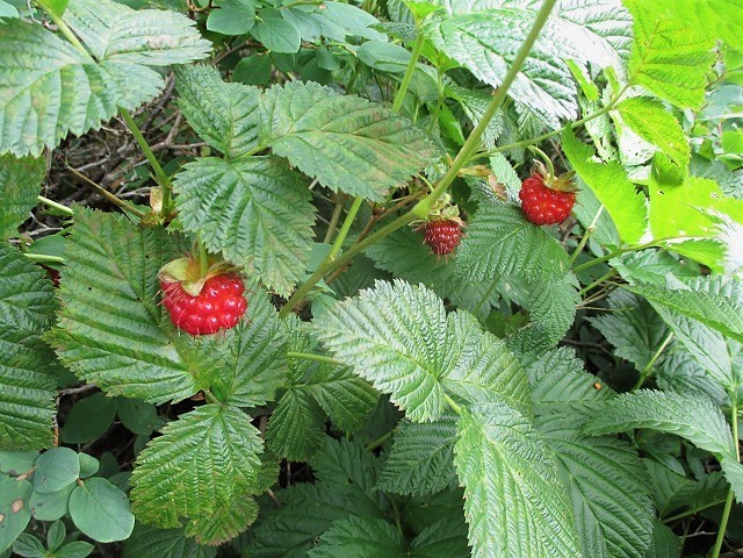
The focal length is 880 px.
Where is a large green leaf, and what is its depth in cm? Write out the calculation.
Location: (419, 350)
Endpoints: (329, 315), (526, 392)
Apparent size = sqrt((526 - 329)^2 + (392 - 315)^2) = 212 px
Physical size ≈ 5.6 cm
Distance from the camera = focal length * physical size / apparent size = 880 * 5.6 / 212 = 23.2 cm
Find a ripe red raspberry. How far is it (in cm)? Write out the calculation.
Location: (206, 305)
Endpoints: (165, 307), (246, 301)
Apparent size = sqrt((246 - 165)^2 + (307 - 301)^2) = 81 px
Physical size ≈ 1.9 cm
Distance from the camera = focal length * physical size / apparent size = 880 * 1.9 / 81 = 20.6 cm
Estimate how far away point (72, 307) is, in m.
0.206
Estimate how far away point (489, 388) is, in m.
0.248
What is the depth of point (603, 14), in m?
0.224
